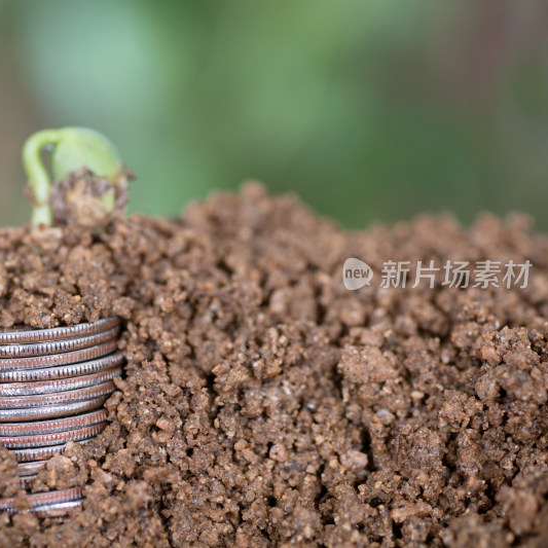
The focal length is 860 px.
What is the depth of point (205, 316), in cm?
13.9
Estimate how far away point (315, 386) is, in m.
0.14
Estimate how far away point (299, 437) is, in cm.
12.9
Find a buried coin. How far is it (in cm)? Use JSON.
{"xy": [38, 346], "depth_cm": 12.2}
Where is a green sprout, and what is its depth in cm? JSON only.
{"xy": [74, 175], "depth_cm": 14.4}
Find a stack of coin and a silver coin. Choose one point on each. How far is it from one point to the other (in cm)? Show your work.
Stack of coin: pixel (42, 394), depth ≈ 12.2 cm
Silver coin: pixel (50, 371), depth ≈ 12.1 cm
Difference in the image plane ≈ 0.3 cm
Depth difference = 12.2 - 12.1 = 0.1 cm
Distance = √(difference in the image plane² + depth difference²) = √(0.3² + 0.1²) = 0.3 cm
